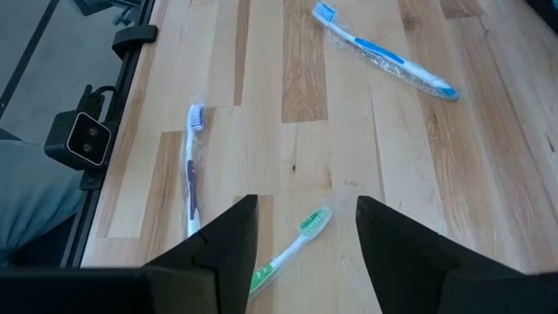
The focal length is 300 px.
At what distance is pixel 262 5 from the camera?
38.3 centimetres

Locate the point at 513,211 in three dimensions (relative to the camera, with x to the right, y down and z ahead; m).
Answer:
(0.182, 0.042, 0.231)

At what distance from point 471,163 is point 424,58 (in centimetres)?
12.0

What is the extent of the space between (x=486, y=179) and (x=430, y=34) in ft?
0.546

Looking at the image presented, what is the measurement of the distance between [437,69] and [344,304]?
0.237 metres

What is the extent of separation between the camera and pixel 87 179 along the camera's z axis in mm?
311

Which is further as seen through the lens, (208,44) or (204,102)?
(208,44)

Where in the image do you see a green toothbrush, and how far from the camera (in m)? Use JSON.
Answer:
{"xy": [297, 240], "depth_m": 0.247}

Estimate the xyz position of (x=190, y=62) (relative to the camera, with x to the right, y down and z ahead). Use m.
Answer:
(-0.107, -0.113, 0.361)

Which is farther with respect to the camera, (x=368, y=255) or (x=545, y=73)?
(x=545, y=73)

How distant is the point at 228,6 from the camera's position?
1.289ft

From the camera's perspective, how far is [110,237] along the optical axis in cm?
28.1

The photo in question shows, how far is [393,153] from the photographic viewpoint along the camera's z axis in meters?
0.269

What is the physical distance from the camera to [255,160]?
0.290 meters

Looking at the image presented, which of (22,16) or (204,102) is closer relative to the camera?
(204,102)

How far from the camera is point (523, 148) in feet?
0.823

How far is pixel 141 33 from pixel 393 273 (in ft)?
1.374

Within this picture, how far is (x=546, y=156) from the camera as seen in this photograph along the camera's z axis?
0.803 ft
